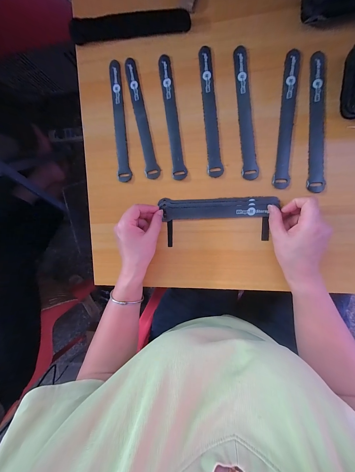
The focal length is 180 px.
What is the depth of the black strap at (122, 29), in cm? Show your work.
Opposite edges: (69, 32), (190, 20)
True span ≈ 20.3 cm
Apparent span = √((190 - 69)² + (32 - 20)²) = 122 px
Distance from the camera = focal length × true span / apparent span = 180 × 20.3 / 122 = 30.0 cm
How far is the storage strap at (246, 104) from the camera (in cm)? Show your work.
Opposite edges: (240, 46), (251, 180)
True span ≈ 21.8 cm
Apparent span = √((251 - 240)² + (180 - 46)²) = 134 px
Distance from the camera = focal length × true span / apparent span = 180 × 21.8 / 134 = 29.3 cm
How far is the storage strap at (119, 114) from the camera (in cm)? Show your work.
Opposite edges: (115, 60), (125, 182)
True span ≈ 22.0 cm
Apparent span = √((125 - 115)² + (182 - 60)²) = 122 px
Distance from the camera = focal length × true span / apparent span = 180 × 22.0 / 122 = 32.5 cm
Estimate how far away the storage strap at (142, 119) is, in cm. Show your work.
Opposite edges: (126, 59), (154, 179)
True span ≈ 21.8 cm
Apparent span = √((154 - 126)² + (179 - 59)²) = 123 px
Distance from the camera = focal length × true span / apparent span = 180 × 21.8 / 123 = 31.9 cm
